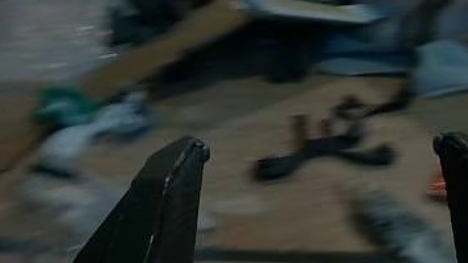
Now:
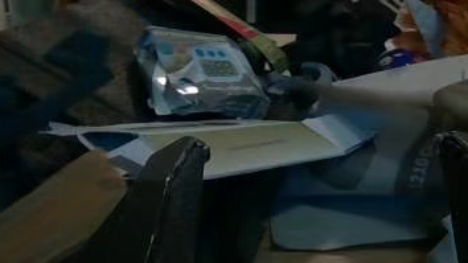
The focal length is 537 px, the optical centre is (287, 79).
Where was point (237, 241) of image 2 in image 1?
[297, 59]
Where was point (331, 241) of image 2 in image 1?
[354, 70]
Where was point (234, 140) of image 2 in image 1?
[297, 6]
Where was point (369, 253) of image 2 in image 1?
[377, 77]
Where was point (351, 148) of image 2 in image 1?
[370, 20]
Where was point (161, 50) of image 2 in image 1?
out of view
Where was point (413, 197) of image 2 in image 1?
[408, 49]
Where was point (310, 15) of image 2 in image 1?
out of view
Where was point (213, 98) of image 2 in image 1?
out of view
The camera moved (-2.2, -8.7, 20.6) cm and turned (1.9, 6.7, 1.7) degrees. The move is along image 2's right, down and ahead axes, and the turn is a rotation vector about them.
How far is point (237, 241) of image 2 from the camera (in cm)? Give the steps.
Same point in image 1: (297, 59)
Lens distortion: small
With the camera's turn undone = (297, 59) rotated by (-1.9, -6.7, -1.7) degrees = (234, 77)
Parallax in y = 77 − 241 = -164 px
Pixels from centre = 77 − 79 = -2 px
Depth = (focal length × move down − pixels from centre × move ahead) ÷ parallax = (537 × (-8.7) − (-2) × 20.6) ÷ (-164) = (-4671.9 − (-41.2)) ÷ (-164) = -4630.7 ÷ (-164) = 28.2 cm
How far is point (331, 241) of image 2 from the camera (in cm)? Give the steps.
Same point in image 1: (354, 70)
Lens distortion: small
With the camera's turn undone = (354, 70) rotated by (-1.9, -6.7, -1.7) degrees = (291, 87)
Parallax in y = 87 − 241 = -154 px
Pixels from centre = 87 − 79 = 8 px
Depth = (focal length × move down − pixels from centre × move ahead) ÷ parallax = (537 × (-8.7) − 8 × 20.6) ÷ (-154) = (-4671.9 − 164.8) ÷ (-154) = -4836.7 ÷ (-154) = 31.4 cm
